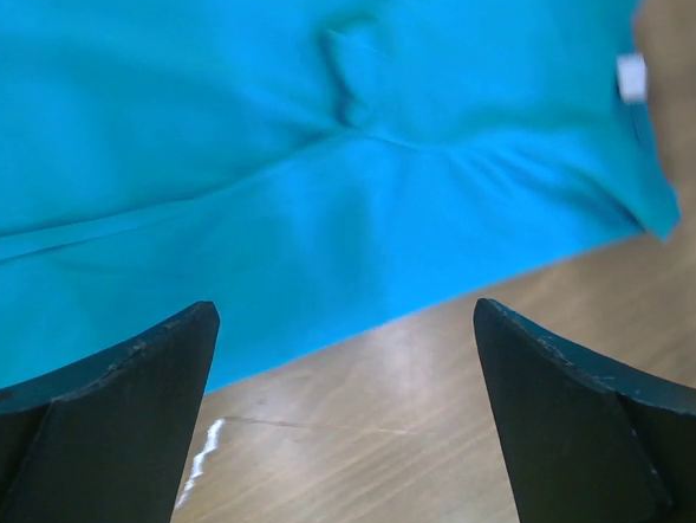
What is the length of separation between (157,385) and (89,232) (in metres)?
0.138

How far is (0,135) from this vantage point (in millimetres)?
203

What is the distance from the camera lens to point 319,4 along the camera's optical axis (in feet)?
0.791

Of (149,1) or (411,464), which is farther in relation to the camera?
(411,464)

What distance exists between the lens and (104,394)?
8.2cm

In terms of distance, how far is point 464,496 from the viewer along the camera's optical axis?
0.276 meters

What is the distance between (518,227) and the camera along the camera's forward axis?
0.883ft

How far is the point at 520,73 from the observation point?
10.45 inches

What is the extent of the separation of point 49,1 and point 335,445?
259 millimetres

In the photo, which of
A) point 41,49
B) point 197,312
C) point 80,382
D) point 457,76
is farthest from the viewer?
point 457,76

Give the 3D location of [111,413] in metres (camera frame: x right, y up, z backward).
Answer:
(-0.043, -0.028, -0.084)

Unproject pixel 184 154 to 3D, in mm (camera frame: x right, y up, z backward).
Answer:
(-80, 53, -224)

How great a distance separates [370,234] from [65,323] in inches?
6.02

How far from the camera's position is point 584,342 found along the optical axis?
0.294 meters

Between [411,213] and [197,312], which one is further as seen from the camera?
[411,213]

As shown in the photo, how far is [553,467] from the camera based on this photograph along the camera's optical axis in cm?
9.4

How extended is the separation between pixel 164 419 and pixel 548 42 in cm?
28.7

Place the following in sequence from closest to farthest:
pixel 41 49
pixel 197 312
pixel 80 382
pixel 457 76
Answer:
pixel 80 382 < pixel 197 312 < pixel 41 49 < pixel 457 76

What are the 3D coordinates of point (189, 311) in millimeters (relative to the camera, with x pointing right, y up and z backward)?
(-45, -14, -132)

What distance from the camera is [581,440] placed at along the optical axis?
8.2 cm

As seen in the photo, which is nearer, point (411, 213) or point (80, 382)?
point (80, 382)

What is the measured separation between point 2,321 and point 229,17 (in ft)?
0.587

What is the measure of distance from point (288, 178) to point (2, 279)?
13.7cm
